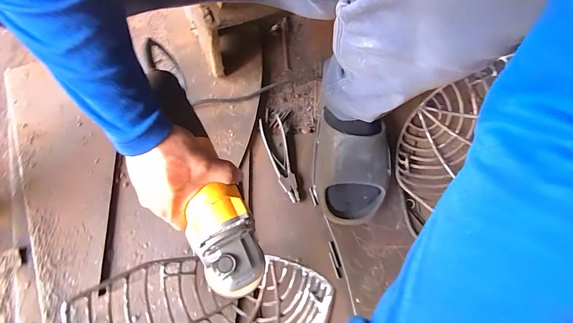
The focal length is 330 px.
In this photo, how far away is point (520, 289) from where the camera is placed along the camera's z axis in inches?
6.67

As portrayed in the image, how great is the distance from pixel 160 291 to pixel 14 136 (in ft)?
1.202

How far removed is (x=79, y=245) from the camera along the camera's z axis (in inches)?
18.44

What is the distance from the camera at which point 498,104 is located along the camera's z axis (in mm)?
194

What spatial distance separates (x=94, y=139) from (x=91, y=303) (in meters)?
0.282

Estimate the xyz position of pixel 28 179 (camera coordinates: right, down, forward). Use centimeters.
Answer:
(-39.8, 2.7, 50.0)

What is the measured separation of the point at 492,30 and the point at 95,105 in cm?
29.2

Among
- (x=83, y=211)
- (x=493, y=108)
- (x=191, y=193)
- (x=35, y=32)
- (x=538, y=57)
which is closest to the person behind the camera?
(x=538, y=57)

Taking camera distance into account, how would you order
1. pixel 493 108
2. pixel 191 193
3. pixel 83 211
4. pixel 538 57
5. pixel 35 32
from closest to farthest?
pixel 538 57
pixel 493 108
pixel 35 32
pixel 191 193
pixel 83 211

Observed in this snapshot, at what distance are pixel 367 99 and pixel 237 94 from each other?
0.296 metres

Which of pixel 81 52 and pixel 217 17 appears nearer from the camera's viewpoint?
pixel 81 52

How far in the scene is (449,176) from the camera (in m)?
0.540

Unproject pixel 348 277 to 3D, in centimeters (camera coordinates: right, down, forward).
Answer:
(9.0, 16.9, 48.6)

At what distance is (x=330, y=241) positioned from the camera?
51.5cm

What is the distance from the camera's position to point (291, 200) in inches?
21.25

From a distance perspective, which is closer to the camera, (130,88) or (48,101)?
(130,88)

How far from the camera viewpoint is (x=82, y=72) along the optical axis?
260 mm

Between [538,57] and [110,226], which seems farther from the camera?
[110,226]

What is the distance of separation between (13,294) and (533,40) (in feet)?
2.057

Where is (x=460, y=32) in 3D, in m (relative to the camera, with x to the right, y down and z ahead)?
(0.094, -0.070, 0.179)

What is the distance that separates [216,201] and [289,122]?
31.2 centimetres

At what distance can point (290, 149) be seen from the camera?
580 mm

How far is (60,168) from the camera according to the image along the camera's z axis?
20.29 inches
